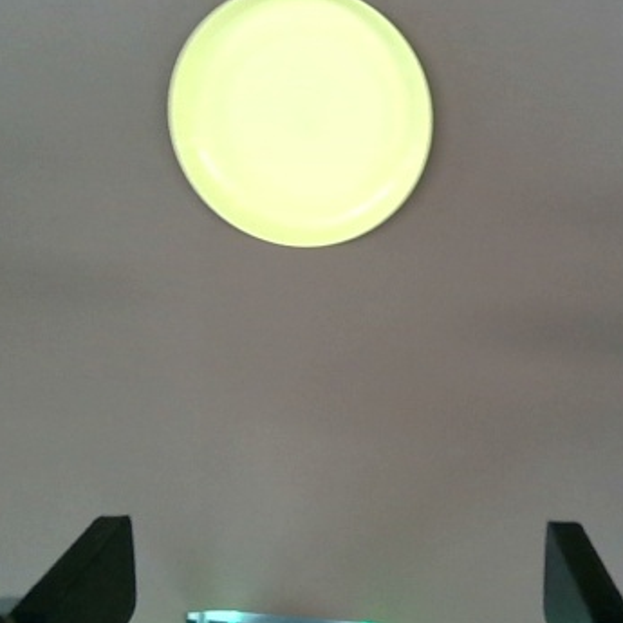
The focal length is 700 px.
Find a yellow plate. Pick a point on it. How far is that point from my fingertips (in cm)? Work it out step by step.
Where the fingertips would meet: at (346, 539), depth ≈ 16.4 cm
Yellow plate: at (298, 96), depth ≈ 50.3 cm
Ahead = object depth - fingertip depth = 50.3 - 16.4 = 33.9 cm
Right of the fingertips ≈ -5.7 cm
Down from the fingertips ≈ -19.5 cm
Straight-line distance = sqrt(ahead^2 + right^2 + down^2) = sqrt(33.9^2 + (-5.7)^2 + (-19.5)^2) = 39.5 cm
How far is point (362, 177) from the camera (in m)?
0.523
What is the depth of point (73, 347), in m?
0.578
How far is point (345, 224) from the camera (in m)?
0.531
